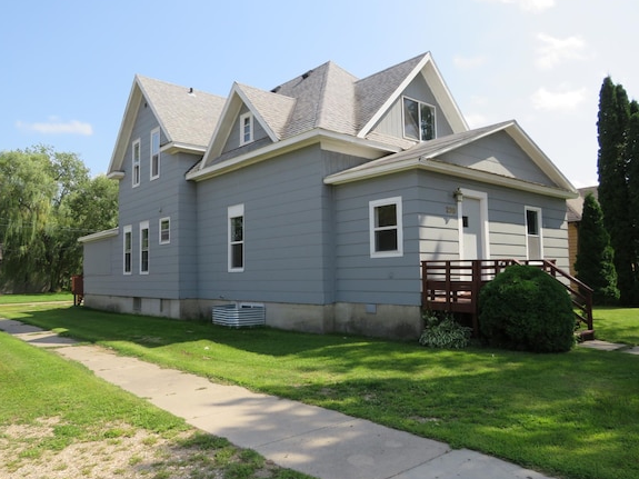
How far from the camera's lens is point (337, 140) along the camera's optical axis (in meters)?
11.7

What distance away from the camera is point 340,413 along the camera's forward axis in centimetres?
517

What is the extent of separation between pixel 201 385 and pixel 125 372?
187 centimetres

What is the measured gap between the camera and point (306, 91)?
49.0ft

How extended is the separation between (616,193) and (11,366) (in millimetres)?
21056

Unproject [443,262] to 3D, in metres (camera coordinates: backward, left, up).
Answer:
(-10.04, -2.61, -0.49)

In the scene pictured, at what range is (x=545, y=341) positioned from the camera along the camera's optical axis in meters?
8.33

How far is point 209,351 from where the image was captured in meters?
9.56

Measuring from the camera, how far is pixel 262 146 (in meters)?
13.2

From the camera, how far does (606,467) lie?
3512mm

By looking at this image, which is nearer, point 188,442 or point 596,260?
point 188,442

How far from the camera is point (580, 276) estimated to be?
1862 centimetres

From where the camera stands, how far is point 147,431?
480 centimetres

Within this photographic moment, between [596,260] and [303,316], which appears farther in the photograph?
[596,260]

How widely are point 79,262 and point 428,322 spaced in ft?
133

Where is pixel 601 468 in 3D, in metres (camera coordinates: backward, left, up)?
(-3.49, -2.08, -1.69)

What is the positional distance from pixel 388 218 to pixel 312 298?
8.75 feet

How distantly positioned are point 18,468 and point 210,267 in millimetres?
11573

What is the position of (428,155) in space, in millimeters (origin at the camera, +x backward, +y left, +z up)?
(-10102, -2291, 1775)

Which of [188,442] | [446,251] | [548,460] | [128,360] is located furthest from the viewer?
[446,251]

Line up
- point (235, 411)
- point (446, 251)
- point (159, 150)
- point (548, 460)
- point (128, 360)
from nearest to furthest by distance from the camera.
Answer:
point (548, 460)
point (235, 411)
point (128, 360)
point (446, 251)
point (159, 150)

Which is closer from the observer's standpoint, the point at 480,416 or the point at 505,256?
the point at 480,416

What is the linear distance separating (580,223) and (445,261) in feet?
40.1
